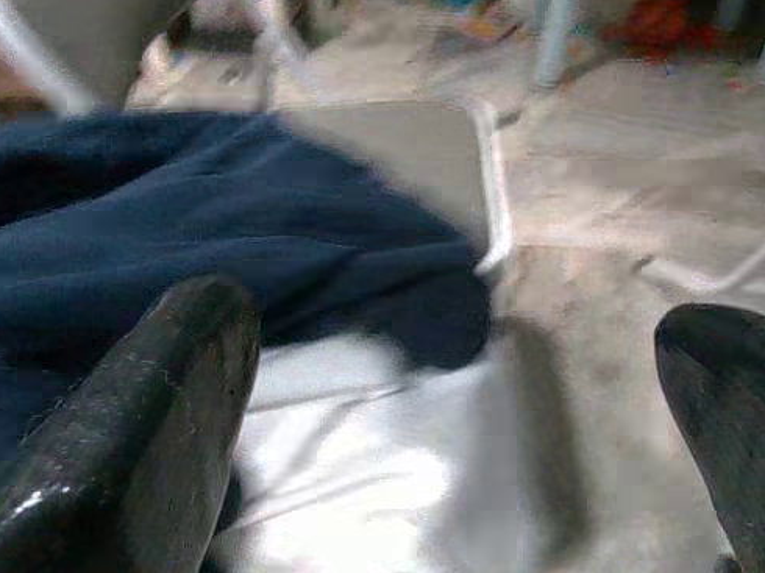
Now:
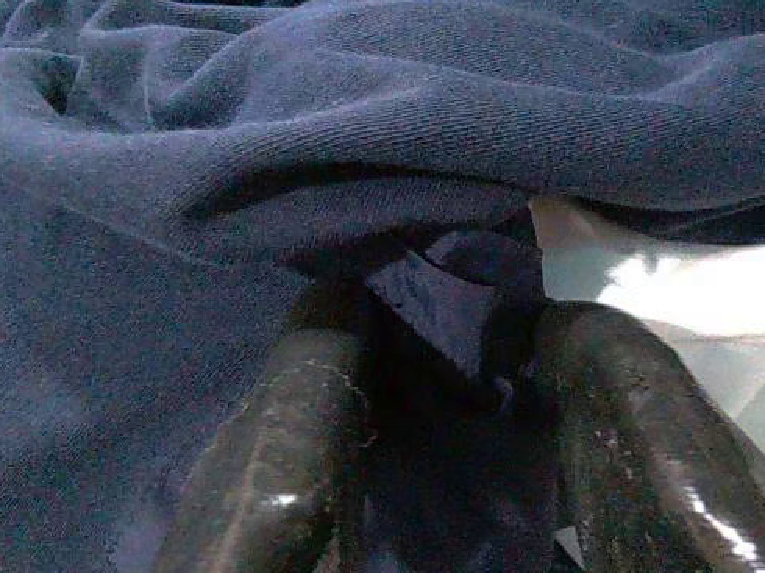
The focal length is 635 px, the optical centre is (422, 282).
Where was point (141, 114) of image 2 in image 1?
out of view
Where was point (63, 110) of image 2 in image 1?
out of view
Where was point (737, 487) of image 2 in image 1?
on the gripper
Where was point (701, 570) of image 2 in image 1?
on the gripper
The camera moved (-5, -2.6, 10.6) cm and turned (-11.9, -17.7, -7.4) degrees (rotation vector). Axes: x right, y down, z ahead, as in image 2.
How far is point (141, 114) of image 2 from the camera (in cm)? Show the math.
Match in image 1: out of view, so can't triangulate
Depth by eye ≈ 10.9 cm
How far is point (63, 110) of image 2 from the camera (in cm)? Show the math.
Match in image 1: out of view, so can't triangulate
Depth by eye ≈ 12.1 cm
